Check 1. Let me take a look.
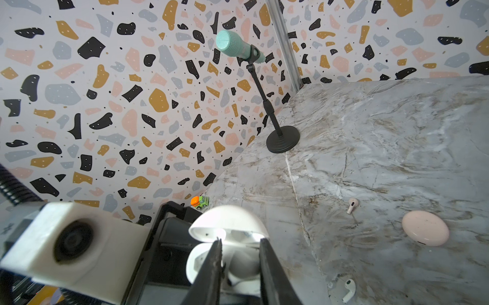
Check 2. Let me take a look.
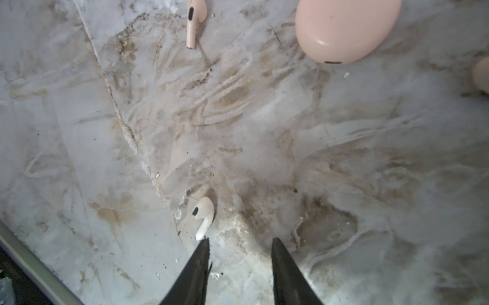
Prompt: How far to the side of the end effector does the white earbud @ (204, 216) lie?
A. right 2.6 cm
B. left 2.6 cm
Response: B

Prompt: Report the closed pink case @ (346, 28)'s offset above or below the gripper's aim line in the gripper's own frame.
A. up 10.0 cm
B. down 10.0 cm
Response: A

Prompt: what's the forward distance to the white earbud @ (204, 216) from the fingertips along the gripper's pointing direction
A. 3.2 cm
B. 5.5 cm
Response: A

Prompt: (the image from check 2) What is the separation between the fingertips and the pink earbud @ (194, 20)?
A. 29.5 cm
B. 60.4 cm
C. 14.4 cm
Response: C

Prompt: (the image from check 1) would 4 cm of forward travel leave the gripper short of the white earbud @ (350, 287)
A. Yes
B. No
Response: A

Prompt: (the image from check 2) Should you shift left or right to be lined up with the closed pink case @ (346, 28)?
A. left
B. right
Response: B

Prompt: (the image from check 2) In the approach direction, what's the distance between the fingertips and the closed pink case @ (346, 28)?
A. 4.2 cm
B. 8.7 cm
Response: A

